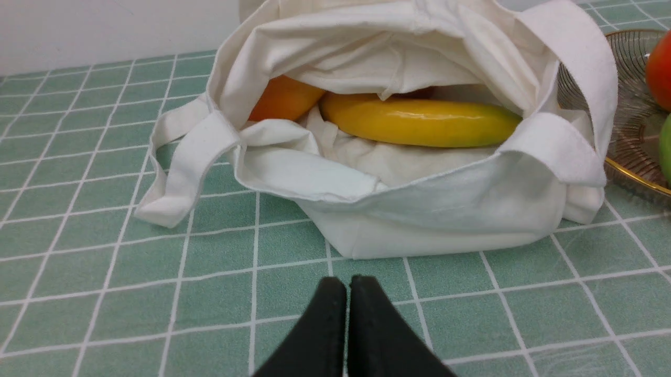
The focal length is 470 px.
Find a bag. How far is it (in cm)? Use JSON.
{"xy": [430, 209], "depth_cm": 24.6}
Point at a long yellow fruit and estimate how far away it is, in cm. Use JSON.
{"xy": [419, 122], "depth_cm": 34.5}
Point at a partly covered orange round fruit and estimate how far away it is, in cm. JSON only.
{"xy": [283, 97], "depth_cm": 35.1}
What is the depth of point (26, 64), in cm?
55.0
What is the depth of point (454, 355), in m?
0.251
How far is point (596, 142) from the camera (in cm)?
26.1
